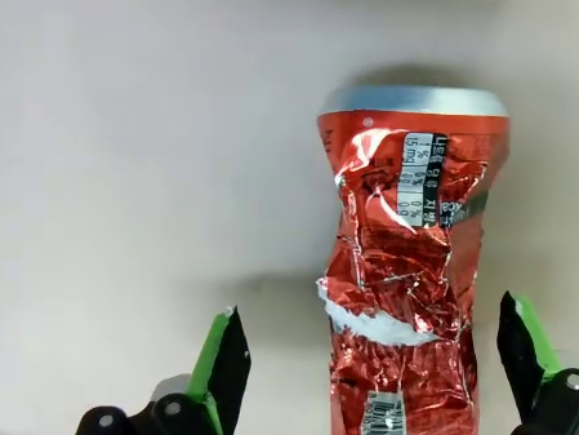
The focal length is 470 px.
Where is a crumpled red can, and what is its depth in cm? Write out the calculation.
Location: (405, 314)
Endpoints: (320, 277), (476, 278)
Apparent size = sqrt((476 - 320)^2 + (278 - 277)^2) = 156 px
Actual size ≈ 4.2 cm
Depth = focal length * actual size / apparent size = 470 * 4.2 / 156 = 12.7 cm
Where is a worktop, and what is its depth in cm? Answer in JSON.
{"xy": [97, 119], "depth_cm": 15.3}
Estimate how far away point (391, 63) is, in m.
0.14
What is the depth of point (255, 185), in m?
0.16
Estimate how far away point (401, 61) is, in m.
0.14
